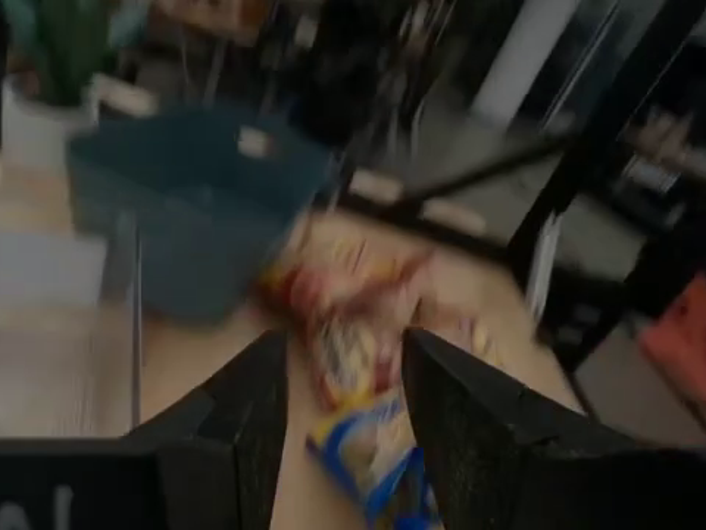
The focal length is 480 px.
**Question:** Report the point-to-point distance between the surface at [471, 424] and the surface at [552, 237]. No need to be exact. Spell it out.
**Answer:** twenty-nine inches

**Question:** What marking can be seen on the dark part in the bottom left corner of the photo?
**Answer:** White lettering, partly cut off

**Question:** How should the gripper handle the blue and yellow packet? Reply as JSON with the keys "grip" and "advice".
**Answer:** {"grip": "gentle", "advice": "Close the fingers slowly around the packet and avoid squeezing hard, so the wrapper and contents aren't crushed."}

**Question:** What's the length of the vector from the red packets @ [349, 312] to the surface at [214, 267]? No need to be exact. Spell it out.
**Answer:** five inches

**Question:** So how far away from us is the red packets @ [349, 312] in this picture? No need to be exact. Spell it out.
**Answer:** seventeen inches

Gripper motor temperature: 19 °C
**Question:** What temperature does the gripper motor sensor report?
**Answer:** 19 °C

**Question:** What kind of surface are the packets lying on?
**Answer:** A light wood-coloured tabletop

